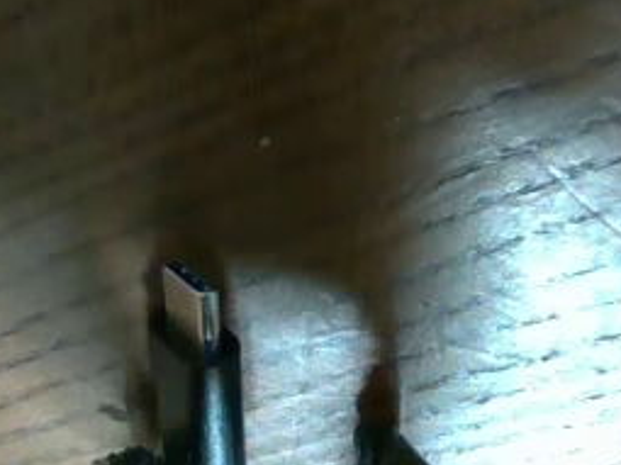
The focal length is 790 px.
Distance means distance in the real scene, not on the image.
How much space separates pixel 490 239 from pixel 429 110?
0.050ft

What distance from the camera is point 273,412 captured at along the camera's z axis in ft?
0.309

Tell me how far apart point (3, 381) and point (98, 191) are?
3.1cm

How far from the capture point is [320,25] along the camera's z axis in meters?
0.068

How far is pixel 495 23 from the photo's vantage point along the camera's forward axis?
6.8 cm

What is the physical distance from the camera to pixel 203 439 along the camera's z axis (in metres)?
0.088

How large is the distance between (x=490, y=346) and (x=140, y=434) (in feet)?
0.143

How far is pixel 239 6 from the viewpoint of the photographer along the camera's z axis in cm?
6.7

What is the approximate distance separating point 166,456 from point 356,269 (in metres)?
0.034

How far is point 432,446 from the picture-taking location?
0.316 feet

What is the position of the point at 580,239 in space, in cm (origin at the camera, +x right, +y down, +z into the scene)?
(2.6, 0.1, 7.9)

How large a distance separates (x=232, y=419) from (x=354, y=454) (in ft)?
0.058

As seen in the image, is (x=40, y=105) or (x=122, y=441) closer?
(x=40, y=105)

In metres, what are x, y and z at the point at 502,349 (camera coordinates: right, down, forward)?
(0.020, 0.013, 0.087)

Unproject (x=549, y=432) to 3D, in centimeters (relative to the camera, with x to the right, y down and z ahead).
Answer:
(2.7, 2.3, 9.4)

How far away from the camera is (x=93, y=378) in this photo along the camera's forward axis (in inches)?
3.63

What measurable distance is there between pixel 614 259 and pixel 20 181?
0.059 metres

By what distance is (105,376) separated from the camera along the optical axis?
92mm

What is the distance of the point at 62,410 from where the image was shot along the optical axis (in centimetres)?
9.5
